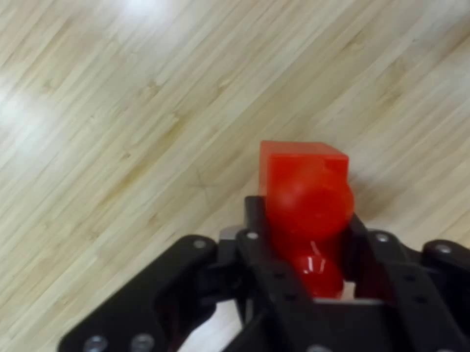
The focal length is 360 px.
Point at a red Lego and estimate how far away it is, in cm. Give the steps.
Pixel: (306, 183)
Opposite edges: (266, 218), (349, 220)
Apparent span = sqrt((349 - 266)^2 + (220 - 218)^2) = 83 px
Real span ≈ 3.2 cm
Distance from the camera = focal length * real span / apparent span = 360 * 3.2 / 83 = 13.9 cm
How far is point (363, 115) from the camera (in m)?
0.185
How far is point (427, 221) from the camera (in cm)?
18.9
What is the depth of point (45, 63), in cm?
20.1
